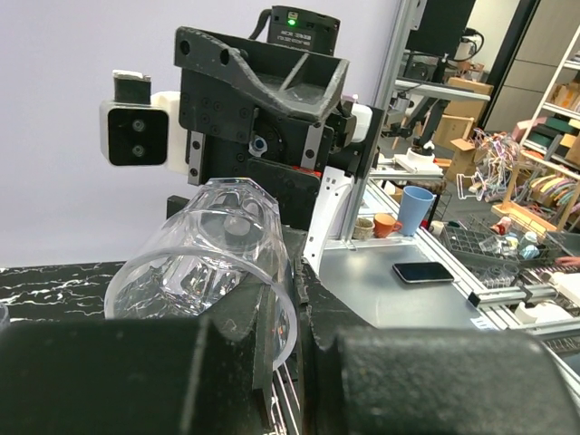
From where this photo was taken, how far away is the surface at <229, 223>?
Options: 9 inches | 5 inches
5 inches
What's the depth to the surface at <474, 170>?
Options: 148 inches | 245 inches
148 inches
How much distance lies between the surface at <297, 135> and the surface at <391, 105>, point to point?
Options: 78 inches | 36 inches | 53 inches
36 inches
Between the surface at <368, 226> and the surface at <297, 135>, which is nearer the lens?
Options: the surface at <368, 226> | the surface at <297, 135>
the surface at <297, 135>
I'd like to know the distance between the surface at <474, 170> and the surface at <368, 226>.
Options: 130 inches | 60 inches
130 inches
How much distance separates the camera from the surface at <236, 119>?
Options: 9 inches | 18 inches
9 inches
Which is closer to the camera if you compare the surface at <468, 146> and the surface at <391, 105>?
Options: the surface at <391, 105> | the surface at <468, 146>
the surface at <391, 105>
